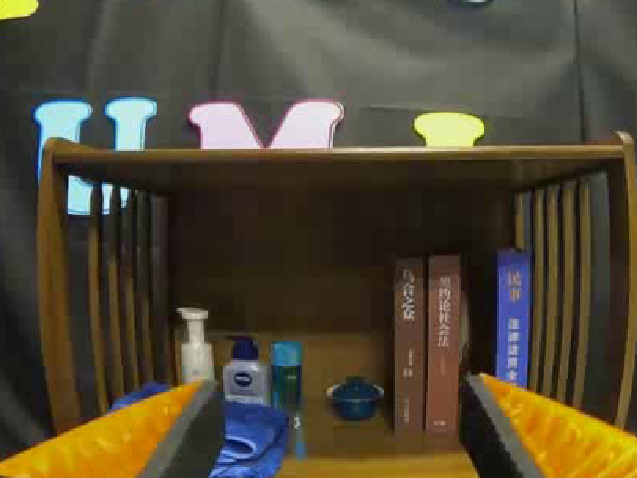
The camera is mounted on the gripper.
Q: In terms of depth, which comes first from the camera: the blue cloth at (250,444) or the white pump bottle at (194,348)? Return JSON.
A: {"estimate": "blue cloth"}
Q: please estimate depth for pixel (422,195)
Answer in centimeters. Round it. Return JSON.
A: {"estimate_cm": 76}
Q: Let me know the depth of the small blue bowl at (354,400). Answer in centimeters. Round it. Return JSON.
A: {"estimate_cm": 64}
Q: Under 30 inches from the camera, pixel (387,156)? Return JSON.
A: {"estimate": true}
